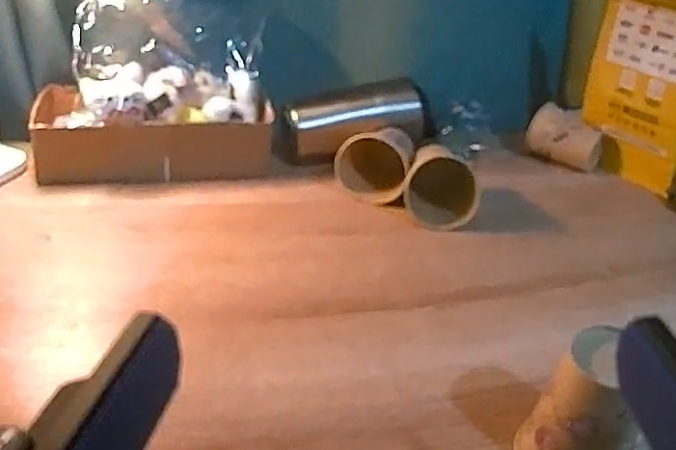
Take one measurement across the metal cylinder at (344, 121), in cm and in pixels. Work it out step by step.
Real span ≈ 15.9 cm
Endpoints: (287, 133), (423, 106)
Apparent span = √((423 - 287)² + (133 - 106)²) = 139 px
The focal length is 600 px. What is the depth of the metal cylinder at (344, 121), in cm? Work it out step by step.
Depth = focal length · real span / apparent span = 600 · 15.9 / 139 = 68.6 cm
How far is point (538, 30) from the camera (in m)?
0.793
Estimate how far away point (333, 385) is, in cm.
35.7
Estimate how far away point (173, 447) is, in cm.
29.1
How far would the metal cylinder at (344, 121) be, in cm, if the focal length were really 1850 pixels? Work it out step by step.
Depth = focal length · real span / apparent span = 1850 · 15.9 / 139 = 211.6 cm
